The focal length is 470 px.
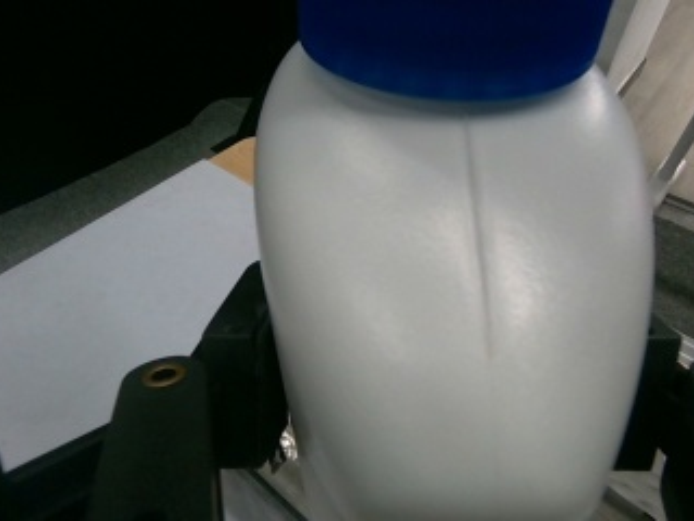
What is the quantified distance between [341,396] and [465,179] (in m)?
0.034

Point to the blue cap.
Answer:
[454,42]

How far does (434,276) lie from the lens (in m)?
0.062

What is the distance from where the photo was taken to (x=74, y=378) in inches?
14.22

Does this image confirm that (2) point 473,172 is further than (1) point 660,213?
No

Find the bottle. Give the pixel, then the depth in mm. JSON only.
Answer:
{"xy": [458, 294], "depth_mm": 61}

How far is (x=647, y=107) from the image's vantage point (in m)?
1.769

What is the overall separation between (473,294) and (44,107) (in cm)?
163.5

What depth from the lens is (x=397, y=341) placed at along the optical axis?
6.1 cm

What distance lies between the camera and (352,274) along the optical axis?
2.51 inches

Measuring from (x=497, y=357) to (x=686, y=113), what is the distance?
220.8 centimetres

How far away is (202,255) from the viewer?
44.1 cm

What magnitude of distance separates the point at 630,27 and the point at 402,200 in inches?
68.09

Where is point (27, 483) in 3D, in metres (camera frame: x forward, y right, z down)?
(0.063, -0.041, 0.029)

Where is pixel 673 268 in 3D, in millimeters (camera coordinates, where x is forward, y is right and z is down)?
(1236, 897, 21)

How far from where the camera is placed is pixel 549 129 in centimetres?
6.8

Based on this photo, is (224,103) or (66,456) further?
(224,103)

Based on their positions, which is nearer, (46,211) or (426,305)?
(426,305)

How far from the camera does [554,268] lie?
62 mm
